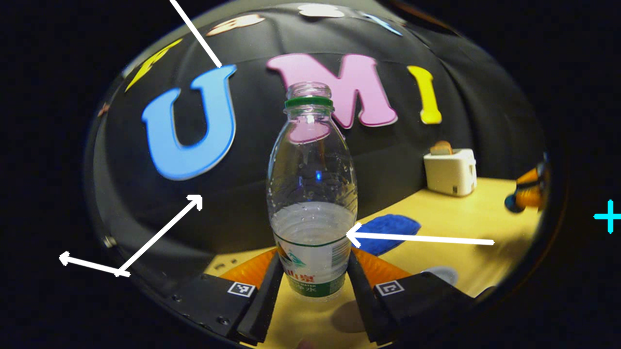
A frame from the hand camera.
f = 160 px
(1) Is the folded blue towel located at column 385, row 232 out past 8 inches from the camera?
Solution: Yes
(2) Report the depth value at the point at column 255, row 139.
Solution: It's 14.7 inches away.
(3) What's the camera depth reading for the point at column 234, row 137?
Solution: The camera is 14.1 inches from the point at column 234, row 137.
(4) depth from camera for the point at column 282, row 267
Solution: About 4.3 inches.
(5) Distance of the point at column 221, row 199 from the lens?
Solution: 15.5 inches.
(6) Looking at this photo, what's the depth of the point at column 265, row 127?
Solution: About 14.6 inches.
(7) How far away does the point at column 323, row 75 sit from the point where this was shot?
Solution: 14.7 inches or so.
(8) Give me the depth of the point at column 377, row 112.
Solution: Maybe 16.5 inches.
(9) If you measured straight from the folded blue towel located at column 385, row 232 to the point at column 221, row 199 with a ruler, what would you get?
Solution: Around 17.9 inches.
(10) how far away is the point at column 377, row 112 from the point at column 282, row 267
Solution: Close to 19.8 inches.
